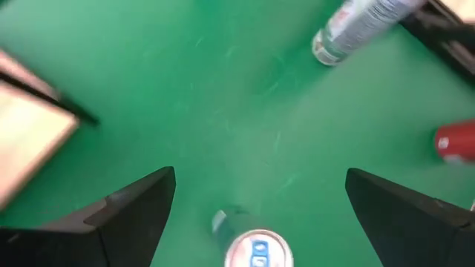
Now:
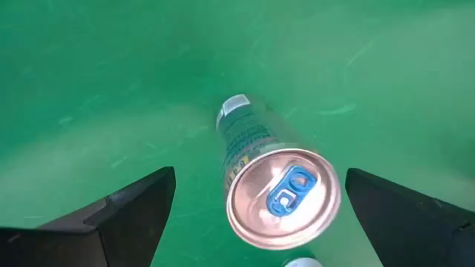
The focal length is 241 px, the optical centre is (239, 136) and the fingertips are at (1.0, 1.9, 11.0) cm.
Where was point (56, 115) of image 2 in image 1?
out of view
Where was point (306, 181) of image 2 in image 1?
[265, 248]
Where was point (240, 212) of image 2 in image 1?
out of view
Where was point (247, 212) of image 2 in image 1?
out of view
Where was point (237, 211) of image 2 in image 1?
out of view
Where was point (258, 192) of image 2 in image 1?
[243, 262]
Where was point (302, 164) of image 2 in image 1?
[258, 240]
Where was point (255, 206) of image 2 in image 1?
out of view
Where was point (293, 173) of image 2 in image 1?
[256, 245]
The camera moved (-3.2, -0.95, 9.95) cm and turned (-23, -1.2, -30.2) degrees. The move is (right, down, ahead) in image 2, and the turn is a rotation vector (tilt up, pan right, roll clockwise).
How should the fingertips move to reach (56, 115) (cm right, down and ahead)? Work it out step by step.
Same point in image 1: out of view, so can't triangulate
Depth by eye: about 21.0 cm
Right of the camera: about -16.1 cm
Down from the camera: about -1.8 cm
Offset = (right, down, depth) - fingertips = (-16.1, -1.8, 21.0) - (1.0, 1.9, 11.0) = (-17.1, -3.7, 10.0) cm
Would the fingertips close on that exact spot? no
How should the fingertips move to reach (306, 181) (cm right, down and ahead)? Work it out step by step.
Same point in image 1: (265, 248)
Lens distortion: small
Without the rotation = (265, 248) rotated by (23, 1.2, 30.2) degrees = (237, 147)
Disparity in x = 237 - 306 = -69 px
Pixels from centre = 237 - 239 = -2 px
Depth = (focal length * move right - pixels from centre * move ahead) / disparity = (241 * (-3.2) - (-2) * 9.95) / (-69) = (-771.2 - (-19.9)) / (-69) = -751.3 / (-69) = 10.9 cm
Right of the camera = (x - centre x) * depth / focal length = (306 - 239) * 10.9 / 241 = 3.0 cm
Down from the camera = (y - centre y) * depth / focal length = (181 - 136) * 10.9 / 241 = 2.0 cm
Offset = (right, down, depth) - fingertips = (3.0, 2.0, 10.9) - (1.0, 1.9, 11.0) = (2.0, 0.1, -0.1) cm
Would the fingertips close on that exact spot? maybe
